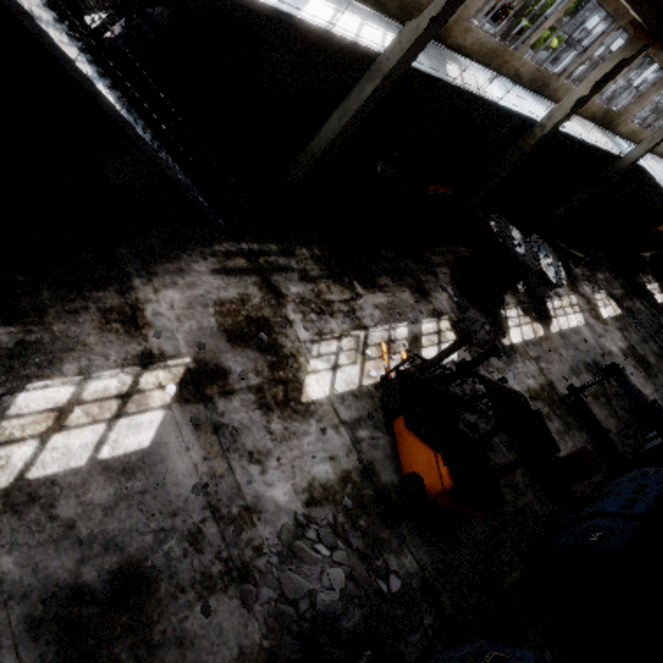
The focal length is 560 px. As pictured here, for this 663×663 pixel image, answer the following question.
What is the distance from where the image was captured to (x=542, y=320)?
19778 mm

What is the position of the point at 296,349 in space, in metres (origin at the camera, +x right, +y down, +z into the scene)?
(-0.74, 0.29, 10.98)

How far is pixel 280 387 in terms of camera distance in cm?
1013

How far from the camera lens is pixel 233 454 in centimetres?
871

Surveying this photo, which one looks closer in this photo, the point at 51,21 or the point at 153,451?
the point at 51,21

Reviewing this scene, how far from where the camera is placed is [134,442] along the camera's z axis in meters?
7.75

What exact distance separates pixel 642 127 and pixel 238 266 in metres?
30.5

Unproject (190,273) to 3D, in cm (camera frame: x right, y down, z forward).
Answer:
(-266, -111, 1024)

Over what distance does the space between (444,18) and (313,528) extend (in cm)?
987

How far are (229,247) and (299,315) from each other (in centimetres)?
203

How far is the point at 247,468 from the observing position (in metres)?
8.75

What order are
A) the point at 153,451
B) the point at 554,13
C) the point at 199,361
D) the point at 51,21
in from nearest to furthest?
the point at 51,21 → the point at 153,451 → the point at 199,361 → the point at 554,13

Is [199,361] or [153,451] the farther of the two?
[199,361]

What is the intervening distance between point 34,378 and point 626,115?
103ft

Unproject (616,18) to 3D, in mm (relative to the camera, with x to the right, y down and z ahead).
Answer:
(10362, -11548, 20487)

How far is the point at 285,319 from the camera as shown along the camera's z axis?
444 inches

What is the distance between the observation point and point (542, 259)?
66.4 feet

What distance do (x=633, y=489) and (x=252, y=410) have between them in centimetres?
889

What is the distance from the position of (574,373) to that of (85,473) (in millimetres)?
15784

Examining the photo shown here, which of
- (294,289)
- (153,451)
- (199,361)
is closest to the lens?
(153,451)

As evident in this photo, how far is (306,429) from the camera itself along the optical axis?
32.8ft

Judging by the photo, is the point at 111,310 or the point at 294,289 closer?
the point at 111,310

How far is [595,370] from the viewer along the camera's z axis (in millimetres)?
20072
